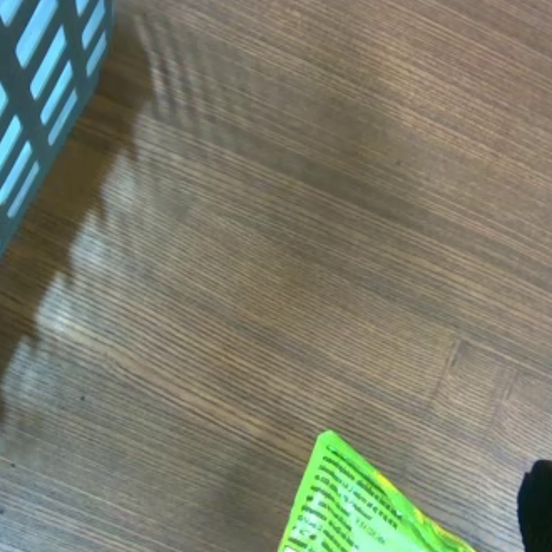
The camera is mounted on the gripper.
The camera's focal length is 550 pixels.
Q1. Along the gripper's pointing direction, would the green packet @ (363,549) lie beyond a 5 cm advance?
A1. Yes

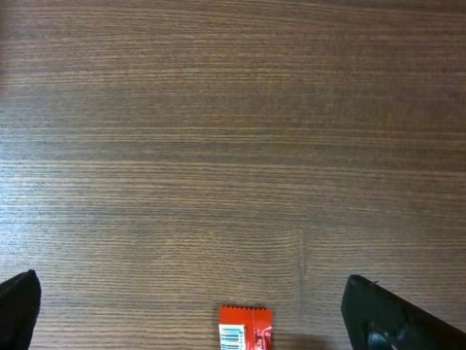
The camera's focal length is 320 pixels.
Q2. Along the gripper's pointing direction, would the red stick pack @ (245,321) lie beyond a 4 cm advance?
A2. Yes

